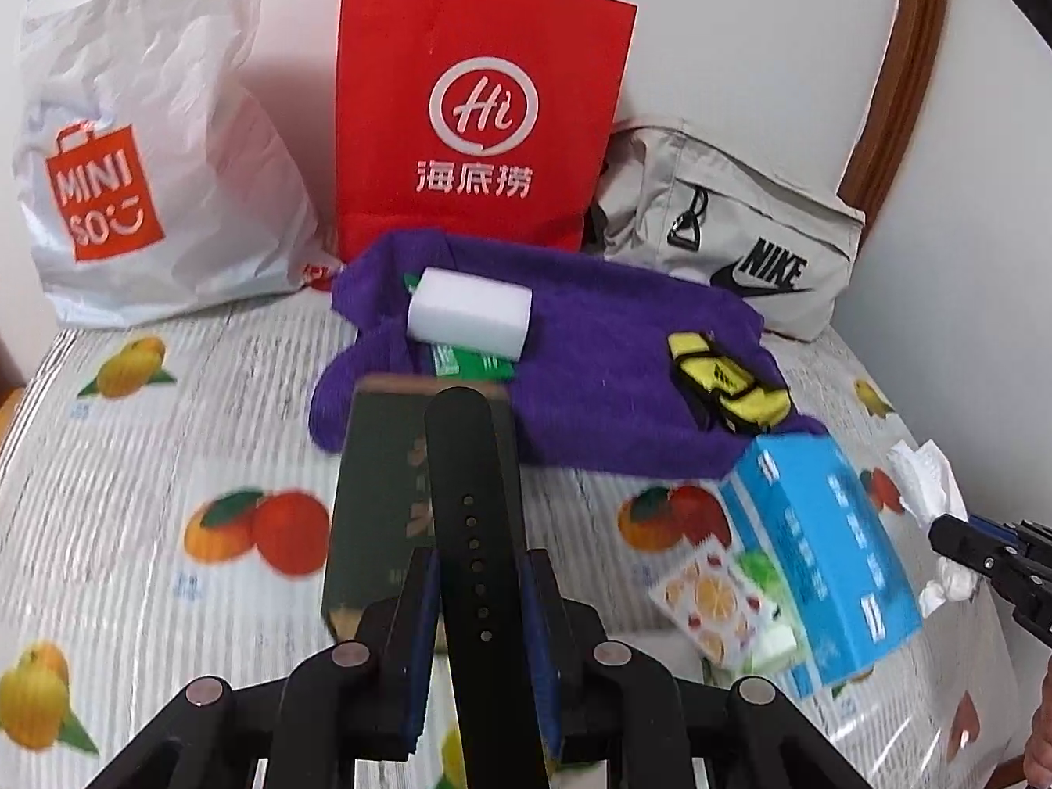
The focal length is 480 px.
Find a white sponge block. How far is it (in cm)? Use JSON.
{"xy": [470, 312], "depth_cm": 30.7}
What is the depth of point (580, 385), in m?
0.338
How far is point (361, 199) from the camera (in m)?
0.357
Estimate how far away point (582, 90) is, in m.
0.304
